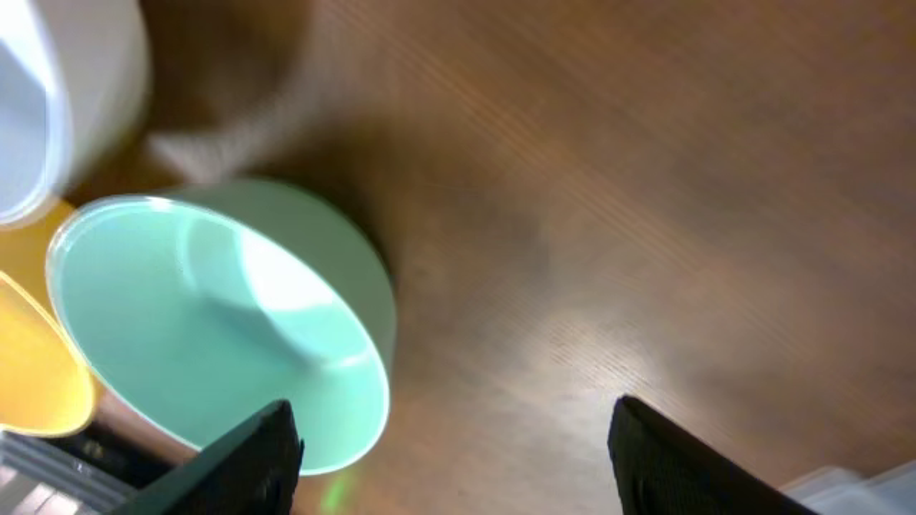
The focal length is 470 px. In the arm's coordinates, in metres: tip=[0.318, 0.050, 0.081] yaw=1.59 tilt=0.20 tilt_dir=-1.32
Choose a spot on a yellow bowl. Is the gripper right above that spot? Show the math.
Yellow bowl: pixel (49, 386)
Going straight down, the gripper lands at: (505, 231)
Error right in the image ≈ -0.225 m
Error up in the image ≈ -0.098 m
Image right, in the arm's axes = (cos(yaw), sin(yaw)) = (cos(1.59), sin(1.59)) = (-0.019, 1.000)
Image up, in the arm's axes = (-sin(yaw), cos(yaw)) = (-1.000, -0.019)
Move = error right · image right + error up · image up = -0.225 · (-0.019, 1.000) + (-0.098) · (-1.000, -0.019) = (0.102, -0.223) m
Target = tip + move = (0.318, 0.050) + (0.102, -0.223) = (0.420, -0.173) m
Length of the move = √(0.102² + (-0.223)²) = 0.245 m
Lined up (within 0.02 m)? 0.245 ≥ 0.02, so no
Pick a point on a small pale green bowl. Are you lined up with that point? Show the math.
Small pale green bowl: pixel (221, 286)
Going straight down, the gripper lands at: (505, 231)
Error right in the image ≈ -0.128 m
Error up in the image ≈ -0.039 m
Image right, in the arm's axes = (cos(yaw), sin(yaw)) = (cos(1.59), sin(1.59)) = (-0.019, 1.000)
Image up, in the arm's axes = (-sin(yaw), cos(yaw)) = (-1.000, -0.019)
Move = error right · image right + error up · image up = -0.128 · (-0.019, 1.000) + (-0.039) · (-1.000, -0.019) = (0.041, -0.127) m
Target = tip + move = (0.318, 0.050) + (0.041, -0.127) = (0.359, -0.077) m
Length of the move = √(0.041² + (-0.127)²) = 0.133 m
Lined up (within 0.02 m)? 0.133 ≥ 0.02, so no
